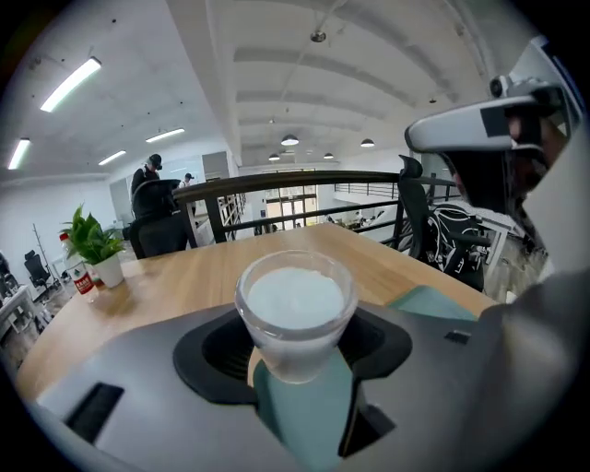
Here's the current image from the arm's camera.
what is distance of pixel (193,230) to the camera
No need to be exact. Answer: The camera is 616 mm from pixel (193,230).
Could you work out the distance between pixel (362,247) and pixel (193,230)? No need to be exact. Answer: Looks like 763 mm.
Out of pixel (362,247) and pixel (171,163), which one is the farther away? Answer: Probably pixel (171,163).
Pixel (168,287) vs pixel (291,241): is the first one farther from the camera? True or false? Answer: False.
